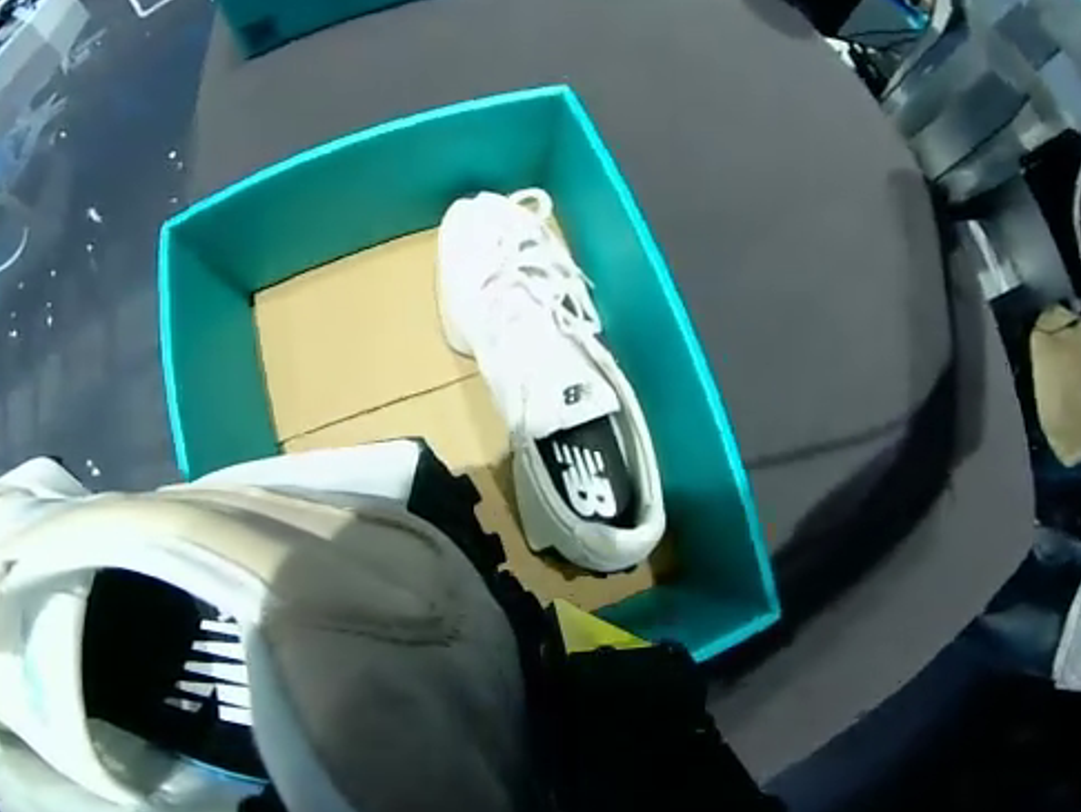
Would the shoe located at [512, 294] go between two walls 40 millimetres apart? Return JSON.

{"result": false}

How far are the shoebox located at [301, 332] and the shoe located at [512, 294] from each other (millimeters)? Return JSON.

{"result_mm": 200}

